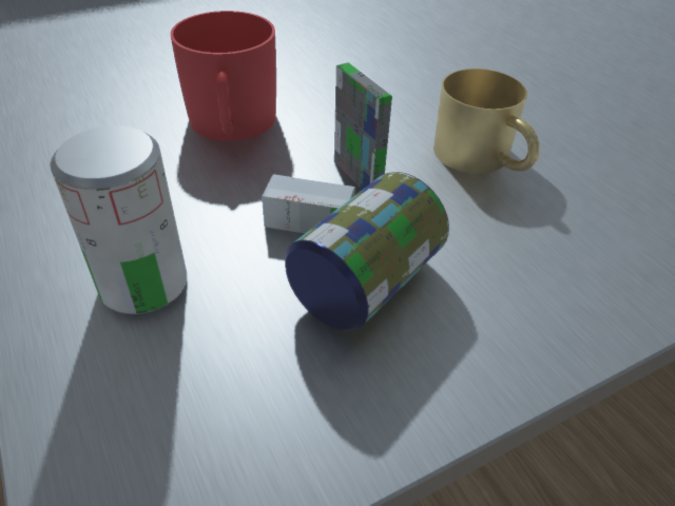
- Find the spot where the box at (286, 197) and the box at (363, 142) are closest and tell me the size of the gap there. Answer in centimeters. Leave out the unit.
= 3
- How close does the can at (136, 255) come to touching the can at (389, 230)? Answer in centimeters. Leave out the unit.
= 8
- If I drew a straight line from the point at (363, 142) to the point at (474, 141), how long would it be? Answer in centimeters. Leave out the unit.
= 11
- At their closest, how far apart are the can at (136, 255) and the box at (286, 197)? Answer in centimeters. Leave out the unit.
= 8
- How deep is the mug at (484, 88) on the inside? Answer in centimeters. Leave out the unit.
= 7
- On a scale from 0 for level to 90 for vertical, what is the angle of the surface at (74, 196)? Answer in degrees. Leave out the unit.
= 90
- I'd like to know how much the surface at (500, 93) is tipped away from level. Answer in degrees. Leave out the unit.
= 89
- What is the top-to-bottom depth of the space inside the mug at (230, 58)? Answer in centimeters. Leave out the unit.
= 9
